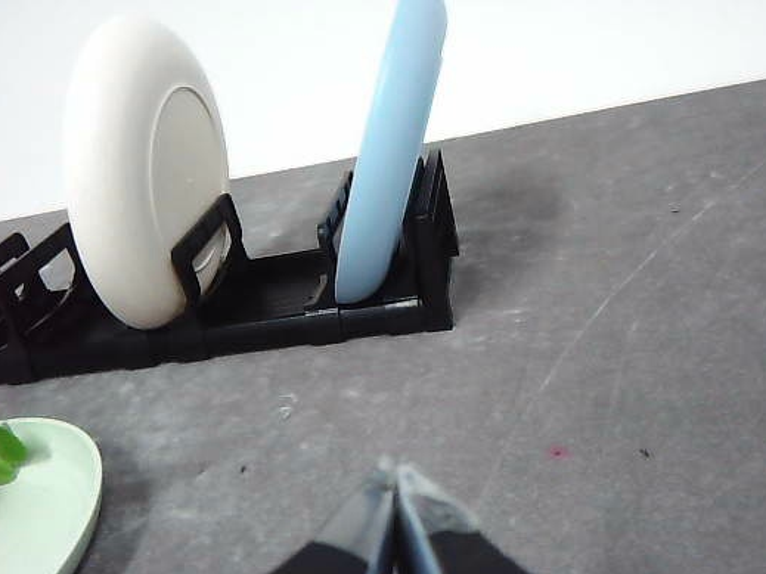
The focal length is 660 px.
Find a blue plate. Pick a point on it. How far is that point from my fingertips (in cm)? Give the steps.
Where the fingertips would meet: pixel (396, 480), depth ≈ 13.4 cm
Blue plate: pixel (390, 151), depth ≈ 32.9 cm
Forward = object depth − fingertip depth = 32.9 − 13.4 = 19.5 cm
Right of the fingertips ≈ -0.3 cm
Down from the fingertips ≈ -12.5 cm
Distance = √(forward² + right² + down²) = √(19.5² + (-0.3)² + (-12.5)²) = 23.2 cm
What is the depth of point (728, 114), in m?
0.610
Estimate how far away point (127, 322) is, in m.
0.430
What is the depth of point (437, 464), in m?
0.316
